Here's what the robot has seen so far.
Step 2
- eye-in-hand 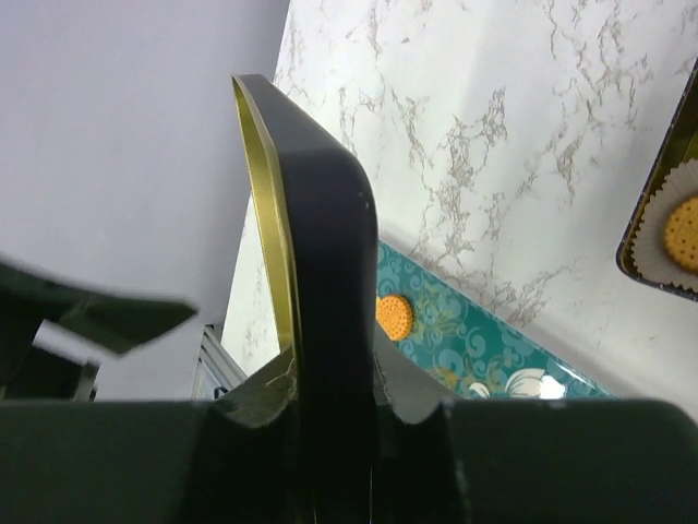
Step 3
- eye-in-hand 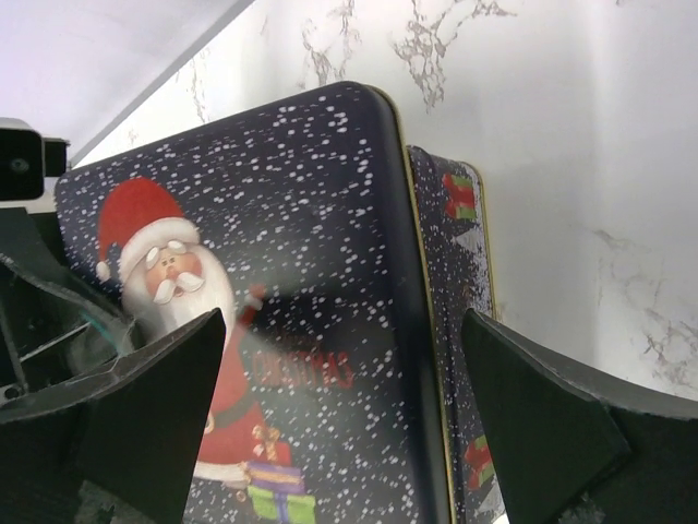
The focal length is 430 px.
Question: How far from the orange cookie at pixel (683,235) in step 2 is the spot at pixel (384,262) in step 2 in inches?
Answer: 10.8 in

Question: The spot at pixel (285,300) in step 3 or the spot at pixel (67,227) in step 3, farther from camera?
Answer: the spot at pixel (67,227) in step 3

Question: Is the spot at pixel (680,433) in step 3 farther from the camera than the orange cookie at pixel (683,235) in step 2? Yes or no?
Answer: no

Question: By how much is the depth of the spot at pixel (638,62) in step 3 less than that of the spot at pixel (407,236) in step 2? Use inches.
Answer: 12.0 in

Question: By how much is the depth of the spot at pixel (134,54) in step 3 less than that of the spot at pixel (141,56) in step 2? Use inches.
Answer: 7.7 in

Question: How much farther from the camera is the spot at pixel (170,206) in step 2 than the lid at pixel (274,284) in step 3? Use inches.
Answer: 23.2 in

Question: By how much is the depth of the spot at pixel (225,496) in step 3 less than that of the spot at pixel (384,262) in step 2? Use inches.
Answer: 12.1 in

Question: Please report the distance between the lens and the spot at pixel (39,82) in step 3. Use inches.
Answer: 18.7 in

